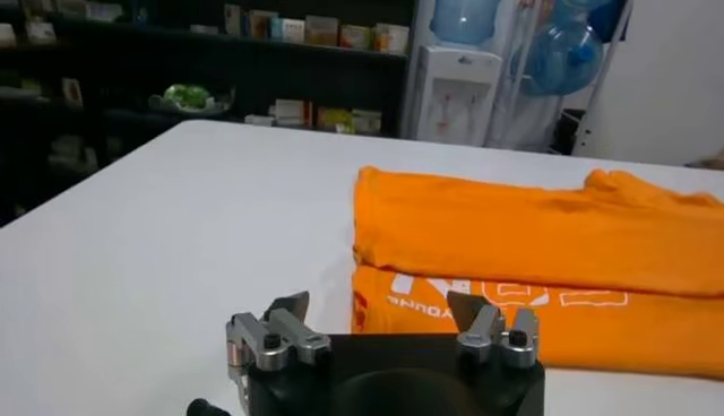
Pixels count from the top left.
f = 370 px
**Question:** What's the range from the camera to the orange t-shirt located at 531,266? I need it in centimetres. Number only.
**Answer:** 33.1

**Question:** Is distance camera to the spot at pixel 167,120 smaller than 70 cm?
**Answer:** Nope.

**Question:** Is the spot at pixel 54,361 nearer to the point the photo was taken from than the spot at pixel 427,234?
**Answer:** Yep.

